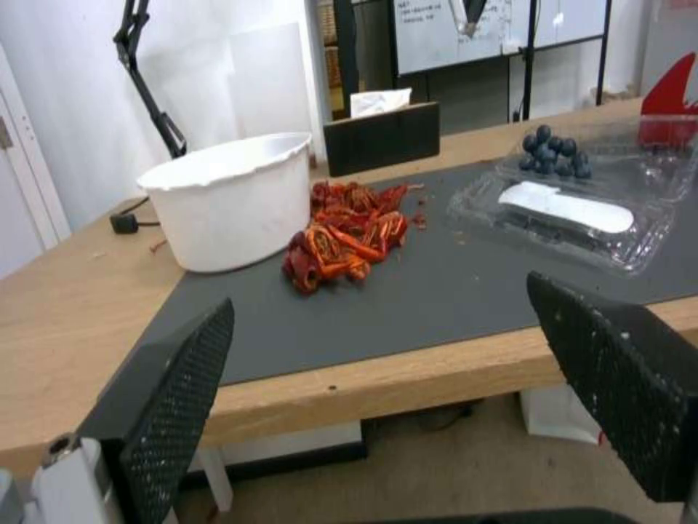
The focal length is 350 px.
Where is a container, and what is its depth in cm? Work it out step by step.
Pixel: (231, 202)
Edge pixels: (162, 225), (308, 183)
Apparent size = sqrt((308 - 162)^2 + (225 - 183)^2) = 152 px
Real size: about 18.3 cm
Depth = focal length * real size / apparent size = 350 * 18.3 / 152 = 42.1 cm
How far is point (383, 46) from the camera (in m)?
2.67
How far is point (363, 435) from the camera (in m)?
1.18
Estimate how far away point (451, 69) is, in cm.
242.5
